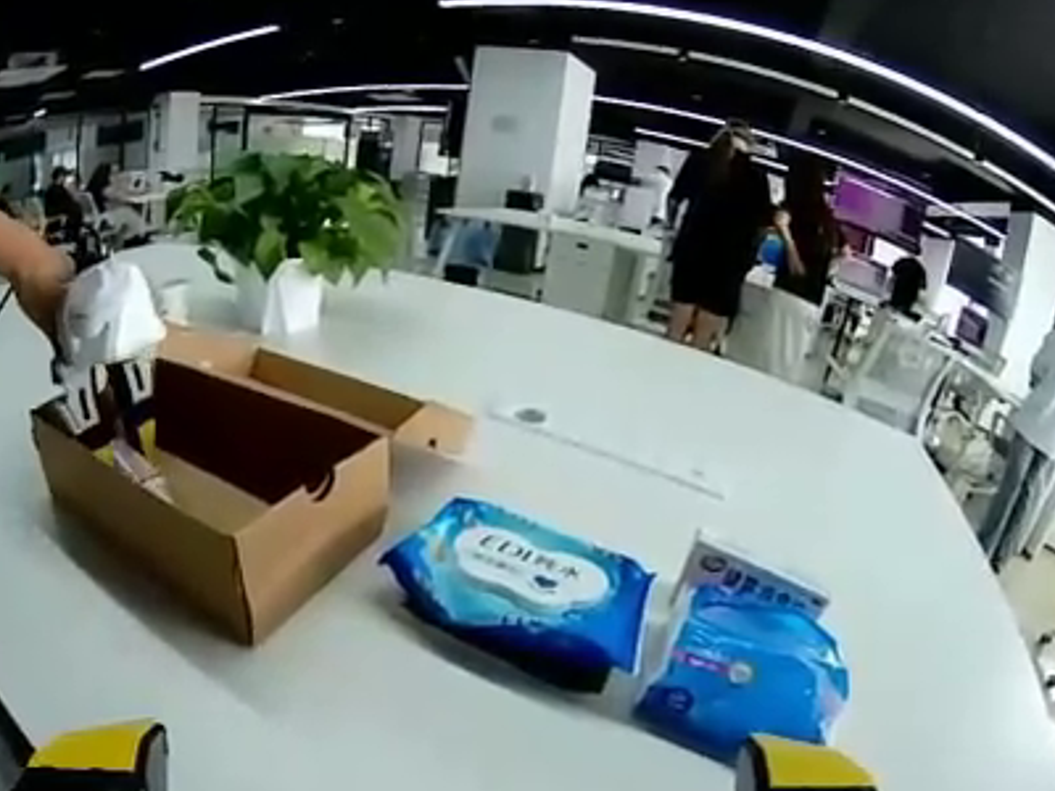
<question>What is the real-world size of the blue wipes pack near (555, 602) at its longest? Report lengths in millimeters.</question>
<answer>about 168mm</answer>
<question>Please report the distance between the lens and the potted plant. Report lengths in millimeters.</question>
<answer>about 736mm</answer>
